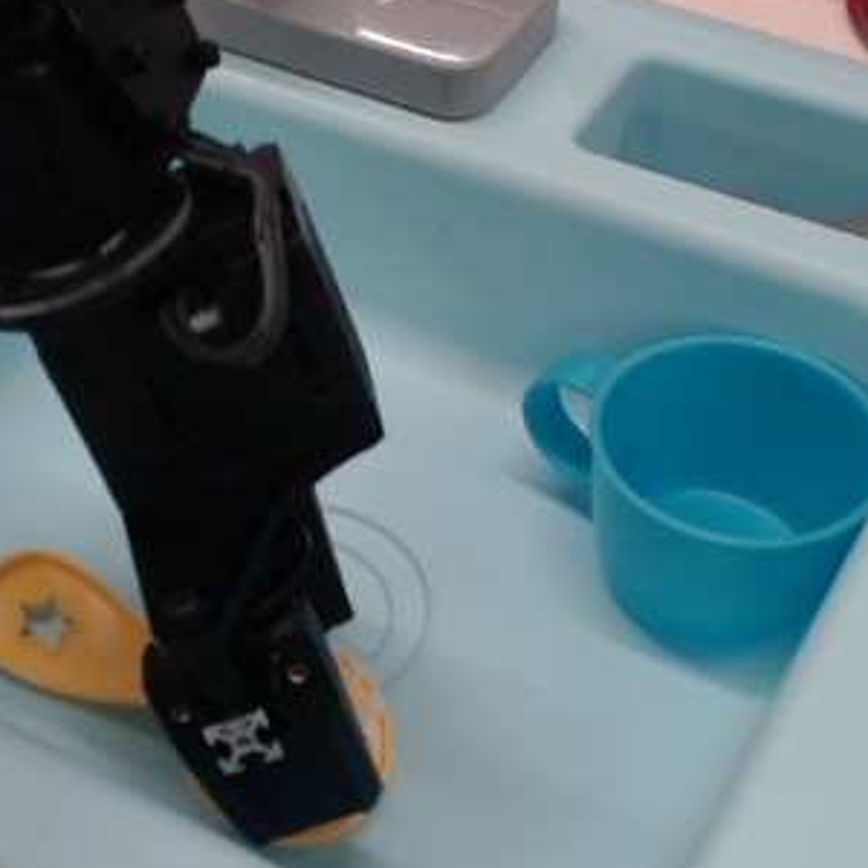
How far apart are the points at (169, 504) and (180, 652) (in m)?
0.027
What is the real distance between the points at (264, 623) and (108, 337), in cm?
5.2
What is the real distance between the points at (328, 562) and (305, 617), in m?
0.071
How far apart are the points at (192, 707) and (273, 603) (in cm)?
2.1
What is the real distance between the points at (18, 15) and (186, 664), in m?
0.104
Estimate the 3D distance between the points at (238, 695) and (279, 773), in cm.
3.6
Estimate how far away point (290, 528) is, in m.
0.347
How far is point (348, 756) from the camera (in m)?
0.293
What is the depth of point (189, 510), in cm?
28.8
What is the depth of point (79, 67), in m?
0.264
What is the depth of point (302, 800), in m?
0.307
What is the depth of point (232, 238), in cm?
27.0
